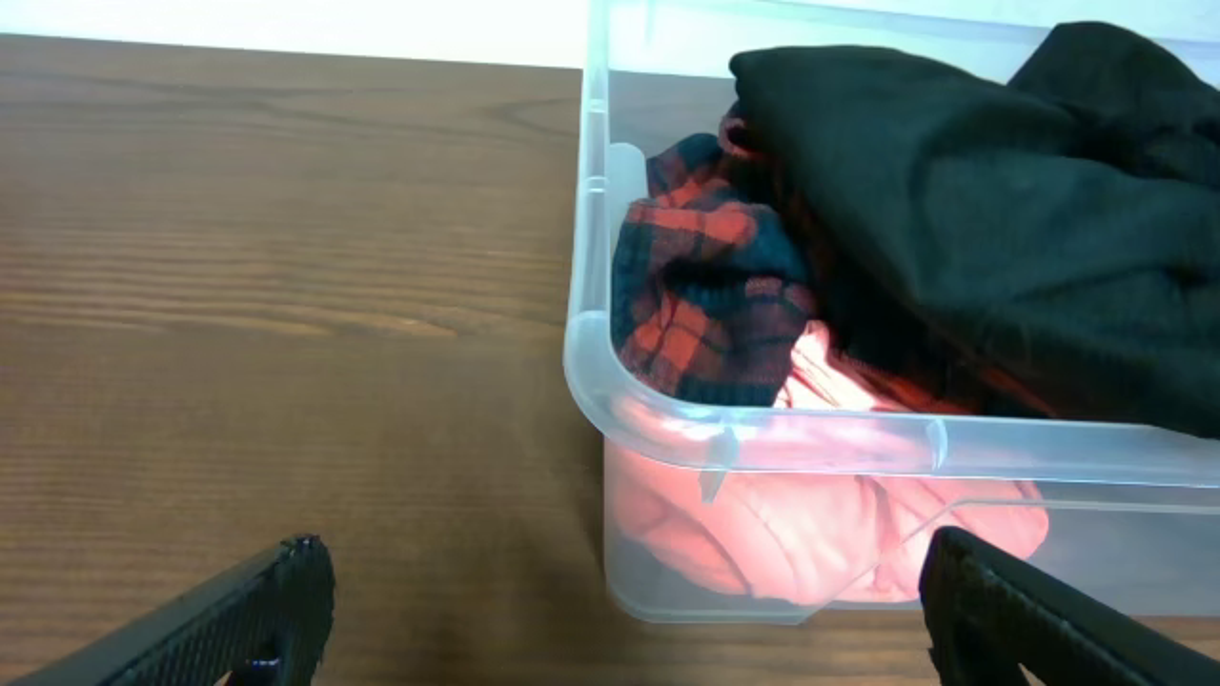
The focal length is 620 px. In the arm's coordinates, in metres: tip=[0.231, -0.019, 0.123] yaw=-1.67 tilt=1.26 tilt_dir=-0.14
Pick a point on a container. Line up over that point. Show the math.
Container: at (763, 443)
Going straight down, the gripper lands: below the image
Gap right in the image ≈ 0.030 m
Gap up in the image ≈ 0.027 m
Image right, in the arm's axes = (cos(yaw), sin(yaw)) = (cos(-1.67), sin(-1.67)) = (-0.099, -0.995)
Image up, in the arm's axes = (-sin(yaw), cos(yaw)) = (0.995, -0.099)
Move = gap right * image right + gap up * image up = 0.030 * (-0.099, -0.995) + 0.027 * (0.995, -0.099) = (0.024, -0.033) m
New position = tip + move = (0.231, -0.019) + (0.024, -0.033) = (0.255, -0.052) m
Distance to move = sqrt(0.024^2 + (-0.033)^2) = 0.041 m
Lined up to begin with (within 0.02 m)? 0.041 >= 0.02, so no
